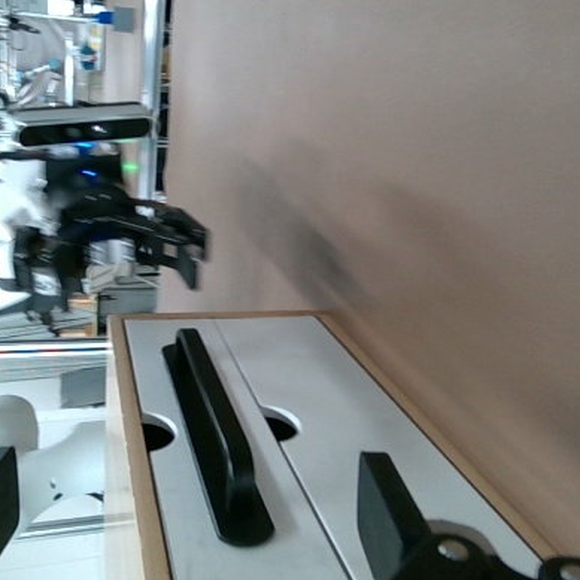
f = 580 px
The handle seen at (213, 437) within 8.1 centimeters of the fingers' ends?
No.
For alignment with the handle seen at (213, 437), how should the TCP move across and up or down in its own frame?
0.2 centimeters right, then 5.9 centimeters down.
